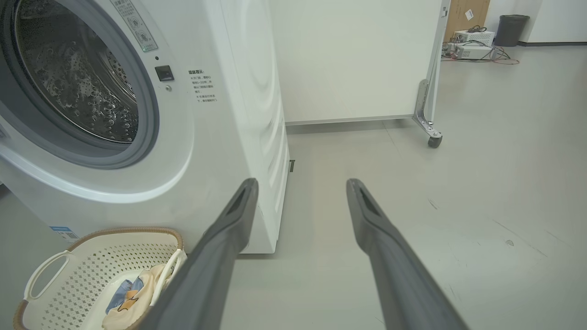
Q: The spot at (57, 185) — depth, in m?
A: ~0.472 metres.
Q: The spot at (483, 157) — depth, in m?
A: ~0.822 metres.
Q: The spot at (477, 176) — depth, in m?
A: ~0.746 metres.
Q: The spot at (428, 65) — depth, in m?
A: ~0.878 metres.
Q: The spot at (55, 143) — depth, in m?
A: ~0.424 metres.
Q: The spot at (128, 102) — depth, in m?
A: ~0.509 metres.
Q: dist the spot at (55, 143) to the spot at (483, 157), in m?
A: ~1.260 metres.
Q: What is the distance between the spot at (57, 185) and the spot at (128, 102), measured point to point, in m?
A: ~0.237 metres.
